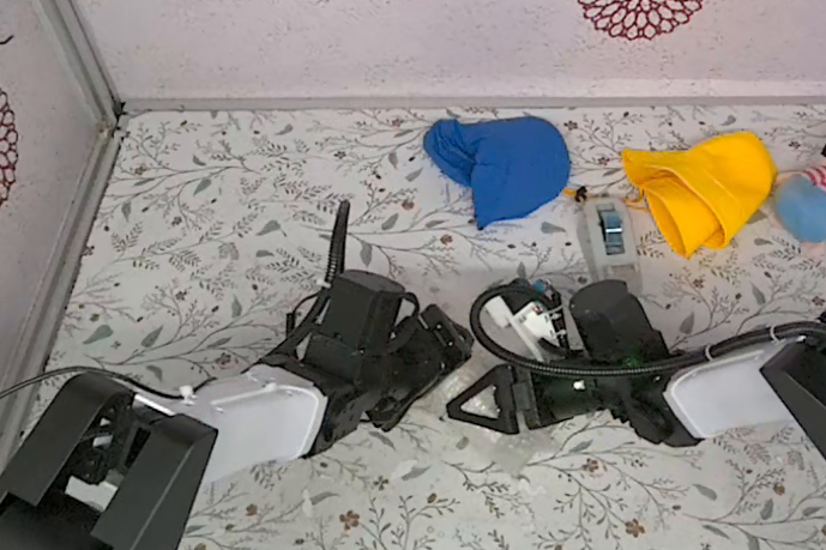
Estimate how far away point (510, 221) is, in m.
1.115
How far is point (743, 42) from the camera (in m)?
1.221
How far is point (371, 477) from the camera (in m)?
0.906
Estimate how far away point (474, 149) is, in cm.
114.2
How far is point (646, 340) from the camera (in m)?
0.808
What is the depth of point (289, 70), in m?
1.233
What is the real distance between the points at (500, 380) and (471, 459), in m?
0.119
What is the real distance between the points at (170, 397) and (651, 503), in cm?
53.4
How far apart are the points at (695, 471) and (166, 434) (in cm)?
59.4
